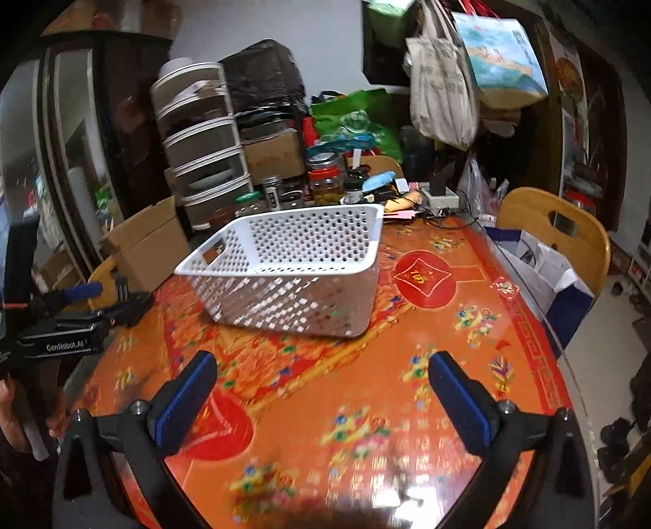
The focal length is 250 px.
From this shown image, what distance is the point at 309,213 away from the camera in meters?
0.446

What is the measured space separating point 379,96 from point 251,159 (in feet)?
2.152

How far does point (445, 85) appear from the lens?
0.526 meters

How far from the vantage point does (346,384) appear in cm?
28.1

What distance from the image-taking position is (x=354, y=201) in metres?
0.704

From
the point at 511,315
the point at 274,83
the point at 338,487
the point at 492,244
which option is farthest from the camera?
the point at 274,83

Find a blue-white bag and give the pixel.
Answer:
[558, 280]

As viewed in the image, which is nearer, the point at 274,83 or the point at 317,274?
the point at 317,274

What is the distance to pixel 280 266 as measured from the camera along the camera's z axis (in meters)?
0.520

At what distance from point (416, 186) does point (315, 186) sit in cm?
30.2

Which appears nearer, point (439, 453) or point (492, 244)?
point (439, 453)

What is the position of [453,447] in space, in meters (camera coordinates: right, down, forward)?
(0.132, 0.170, 0.185)

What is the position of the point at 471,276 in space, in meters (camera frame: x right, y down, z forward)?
(0.265, -0.004, 0.390)

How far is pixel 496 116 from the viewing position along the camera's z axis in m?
0.555

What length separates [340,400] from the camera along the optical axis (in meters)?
0.265

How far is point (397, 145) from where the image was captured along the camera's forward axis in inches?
39.38

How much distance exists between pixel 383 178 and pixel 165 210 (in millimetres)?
617

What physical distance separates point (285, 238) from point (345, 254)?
0.413 ft
